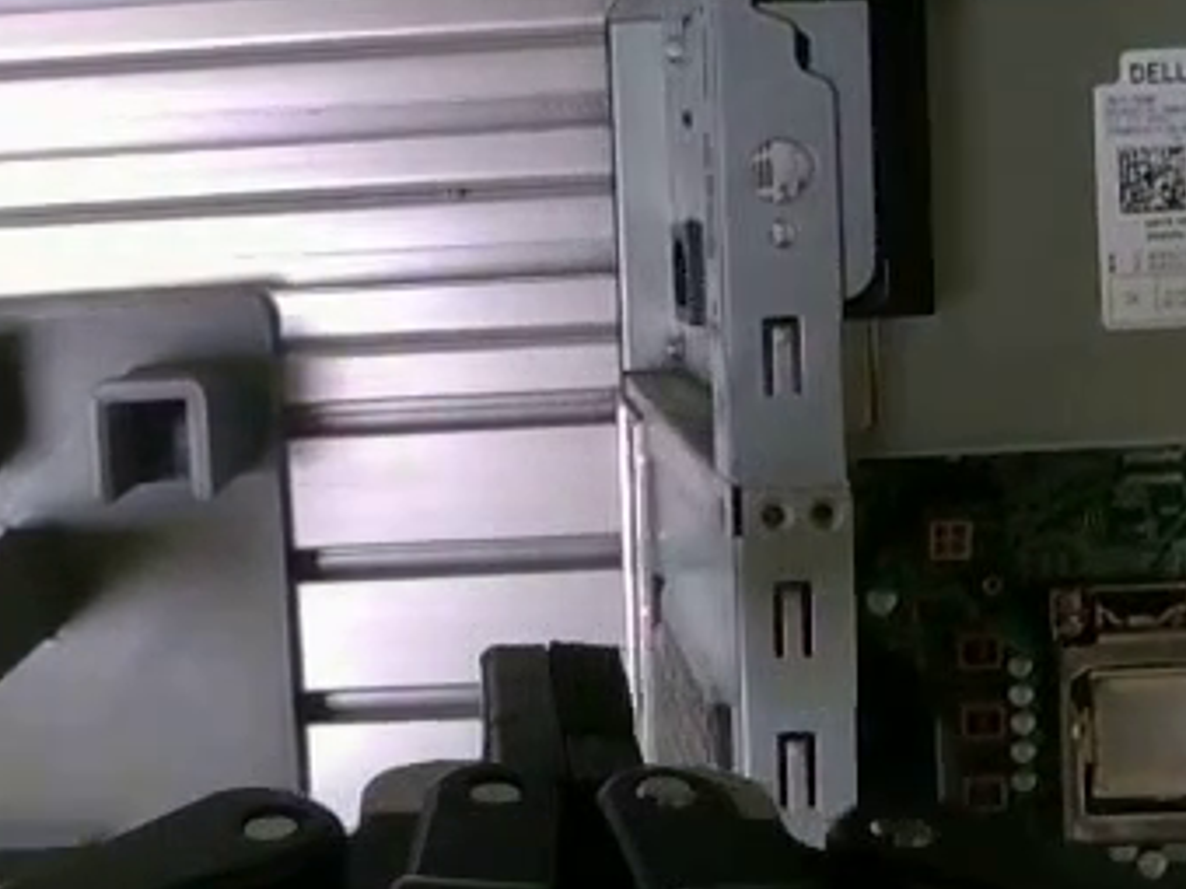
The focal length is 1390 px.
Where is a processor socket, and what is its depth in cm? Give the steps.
Position in the image: (1156, 659)
Edge pixels: (1151, 582), (1151, 845)
Apparent size = 845 − 582 = 263 px
Physical size ≈ 6.8 cm
Distance from the camera = focal length × physical size ÷ apparent size = 1390 × 6.8 ÷ 263 = 35.9 cm
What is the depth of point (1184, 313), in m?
0.211
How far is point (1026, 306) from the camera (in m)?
0.212
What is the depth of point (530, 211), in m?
0.367
